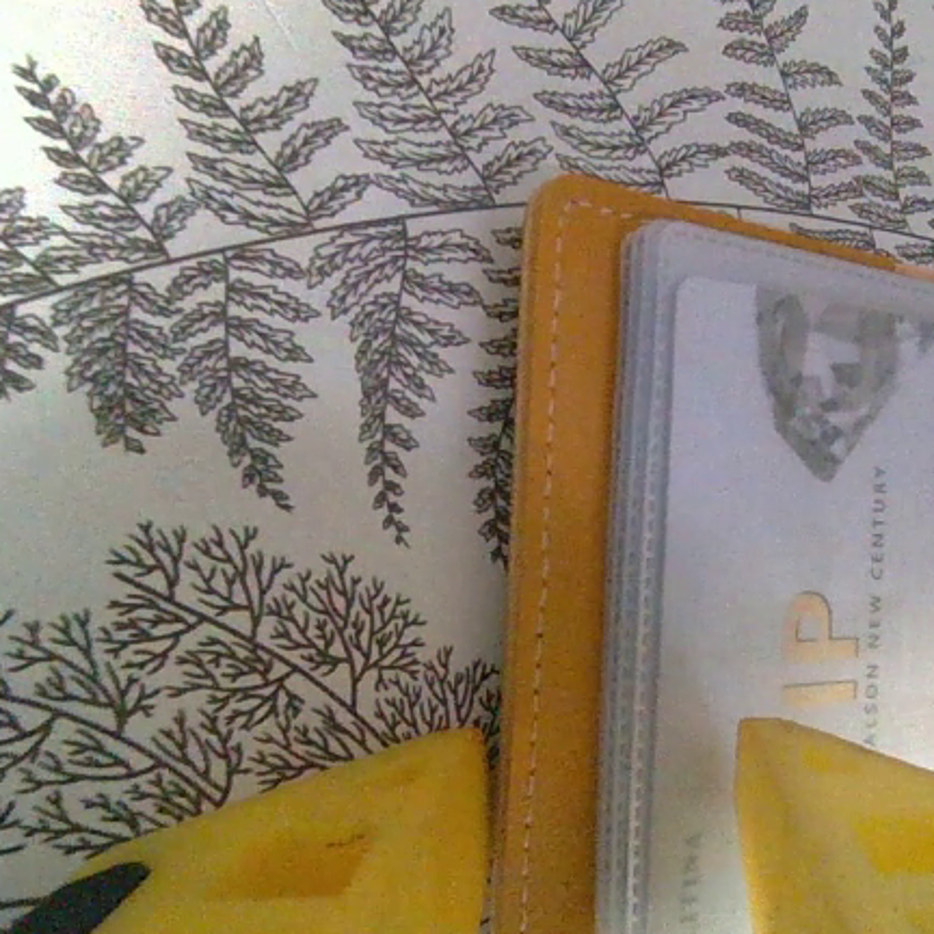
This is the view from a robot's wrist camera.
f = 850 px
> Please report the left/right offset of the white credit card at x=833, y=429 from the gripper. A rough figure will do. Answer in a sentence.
It comes to 3 centimetres right.
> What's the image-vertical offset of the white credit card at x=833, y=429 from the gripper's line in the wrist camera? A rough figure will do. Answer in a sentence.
Nudge it 3 centimetres up.
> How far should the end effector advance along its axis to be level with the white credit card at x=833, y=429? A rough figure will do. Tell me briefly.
Close to 3 centimetres.
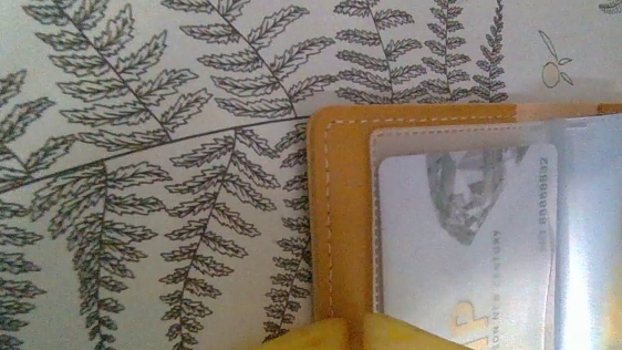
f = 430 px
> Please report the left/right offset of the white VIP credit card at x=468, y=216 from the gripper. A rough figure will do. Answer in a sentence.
It comes to 3 centimetres right.
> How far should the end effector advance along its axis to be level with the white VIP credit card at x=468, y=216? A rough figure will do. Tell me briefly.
Close to 2 centimetres.
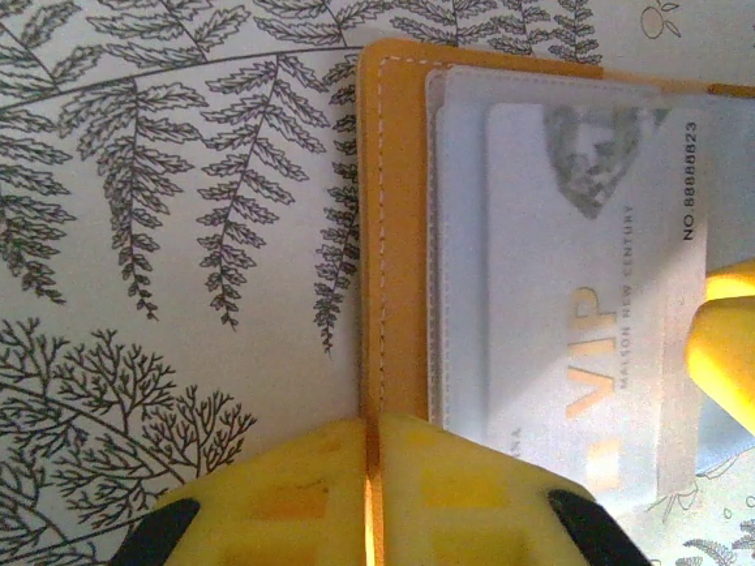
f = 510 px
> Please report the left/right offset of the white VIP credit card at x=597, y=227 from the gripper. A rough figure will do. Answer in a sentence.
It comes to 5 centimetres right.
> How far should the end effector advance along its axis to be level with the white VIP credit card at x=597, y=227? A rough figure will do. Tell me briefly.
Close to 3 centimetres.
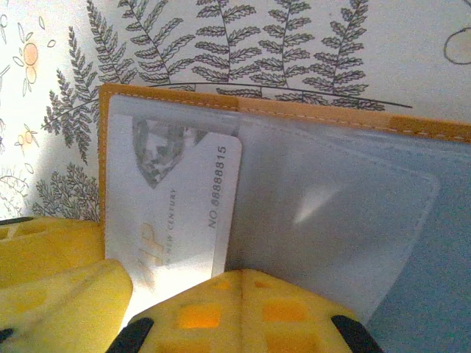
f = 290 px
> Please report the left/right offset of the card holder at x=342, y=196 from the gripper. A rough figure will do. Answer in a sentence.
It comes to 3 centimetres right.
